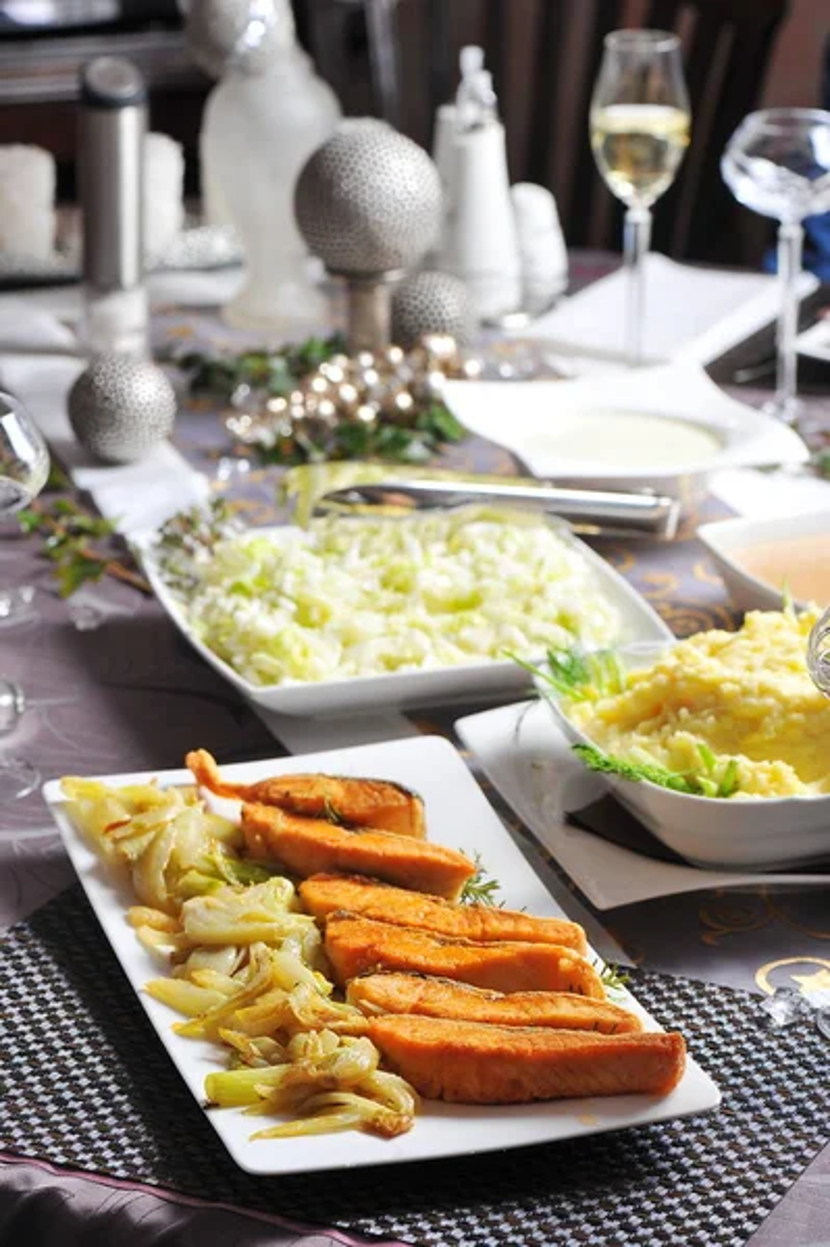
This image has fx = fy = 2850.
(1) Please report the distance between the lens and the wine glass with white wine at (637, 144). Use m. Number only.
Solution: 2.04
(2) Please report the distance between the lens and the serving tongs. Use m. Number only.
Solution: 1.71
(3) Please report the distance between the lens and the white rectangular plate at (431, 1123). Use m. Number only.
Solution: 1.19
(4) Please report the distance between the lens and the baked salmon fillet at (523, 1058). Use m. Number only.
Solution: 1.19
